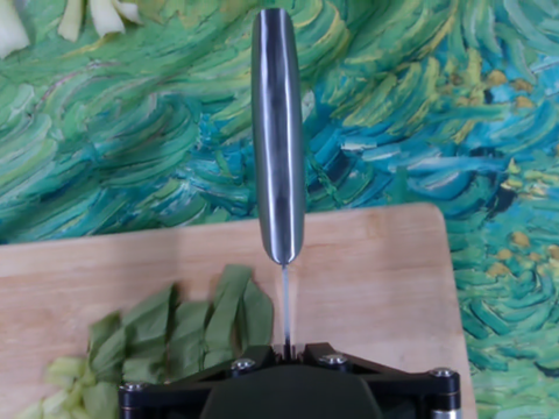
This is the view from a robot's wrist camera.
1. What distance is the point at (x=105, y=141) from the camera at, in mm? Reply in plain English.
From the lens, the point at (x=105, y=141) is about 328 mm away.
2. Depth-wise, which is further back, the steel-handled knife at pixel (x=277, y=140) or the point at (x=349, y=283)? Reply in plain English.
Comparing how far the steel-handled knife at pixel (x=277, y=140) and the point at (x=349, y=283) are from the camera, the farther is the point at (x=349, y=283).
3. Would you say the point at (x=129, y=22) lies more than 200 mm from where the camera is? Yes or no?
yes
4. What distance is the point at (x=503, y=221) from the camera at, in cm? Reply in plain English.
In this image, the depth of the point at (x=503, y=221) is roughly 33.3 cm.
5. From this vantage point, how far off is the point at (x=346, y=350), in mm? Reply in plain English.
The range from the camera to the point at (x=346, y=350) is 299 mm.
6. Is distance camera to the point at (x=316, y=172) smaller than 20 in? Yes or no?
yes
